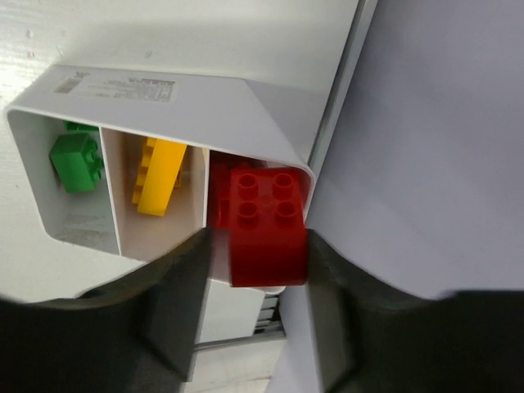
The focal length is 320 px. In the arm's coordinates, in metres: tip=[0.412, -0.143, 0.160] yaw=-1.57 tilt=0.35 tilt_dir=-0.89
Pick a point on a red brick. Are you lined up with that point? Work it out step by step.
Red brick: pixel (266, 225)
Spot straight below the gripper: (257, 234)
Error right in the image ≈ 0.002 m
Error up in the image ≈ 0.015 m
Image right, in the arm's axes = (cos(yaw), sin(yaw)) = (cos(-1.57), sin(-1.57)) = (0.001, -1.000)
Image up, in the arm's axes = (-sin(yaw), cos(yaw)) = (1.000, 0.001)
Move = error right × image right + error up × image up = 0.002 × (0.001, -1.000) + 0.015 × (1.000, 0.001) = (0.015, -0.002) m
Target = tip + move = (0.412, -0.143) + (0.015, -0.002) = (0.427, -0.145) m
Distance to move = √(0.015² + (-0.002)²) = 0.015 m
Lined up (within 0.02 m)? 0.015 < 0.02, so yes
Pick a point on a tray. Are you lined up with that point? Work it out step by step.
Tray: pixel (164, 90)
Spot straight below the gripper: (257, 234)
Error right in the image ≈ -0.034 m
Error up in the image ≈ 0.034 m
Image right, in the arm's axes = (cos(yaw), sin(yaw)) = (cos(-1.57), sin(-1.57)) = (0.001, -1.000)
Image up, in the arm's axes = (-sin(yaw), cos(yaw)) = (1.000, 0.001)
Move = error right × image right + error up × image up = -0.034 × (0.001, -1.000) + 0.034 × (1.000, 0.001) = (0.034, 0.034) m
Target = tip + move = (0.412, -0.143) + (0.034, 0.034) = (0.446, -0.109) m
Distance to move = √(0.034² + 0.034²) = 0.048 m
Lined up (within 0.02 m)? 0.048 ≥ 0.02, so no
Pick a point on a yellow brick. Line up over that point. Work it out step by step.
Yellow brick: pixel (160, 176)
Spot straight below the gripper: (257, 234)
Error right in the image ≈ -0.047 m
Error up in the image ≈ -0.017 m (measured in the arm's xy plane; from this camera angle, the point appears above the landing spot)
Image right, in the arm's axes = (cos(yaw), sin(yaw)) = (cos(-1.57), sin(-1.57)) = (0.001, -1.000)
Image up, in the arm's axes = (-sin(yaw), cos(yaw)) = (1.000, 0.001)
Move = error right × image right + error up × image up = -0.047 × (0.001, -1.000) + (-0.017) × (1.000, 0.001) = (-0.017, 0.047) m
Target = tip + move = (0.412, -0.143) + (-0.017, 0.047) = (0.395, -0.096) m
Distance to move = √((-0.017)² + 0.047²) = 0.050 m
Lined up before the move (within 0.02 m)? 0.050 ≥ 0.02, so no
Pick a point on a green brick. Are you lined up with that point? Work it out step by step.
Green brick: pixel (76, 160)
Spot straight below the gripper: (257, 234)
Error right in the image ≈ -0.101 m
Error up in the image ≈ -0.008 m (measured in the arm's xy plane; from this camera angle, the point appears above the landing spot)
Image right, in the arm's axes = (cos(yaw), sin(yaw)) = (cos(-1.57), sin(-1.57)) = (0.001, -1.000)
Image up, in the arm's axes = (-sin(yaw), cos(yaw)) = (1.000, 0.001)
Move = error right × image right + error up × image up = -0.101 × (0.001, -1.000) + (-0.008) × (1.000, 0.001) = (-0.008, 0.101) m
Target = tip + move = (0.412, -0.143) + (-0.008, 0.101) = (0.404, -0.042) m
Distance to move = √((-0.008)² + 0.101²) = 0.101 m
Lined up (within 0.02 m)? 0.101 ≥ 0.02, so no
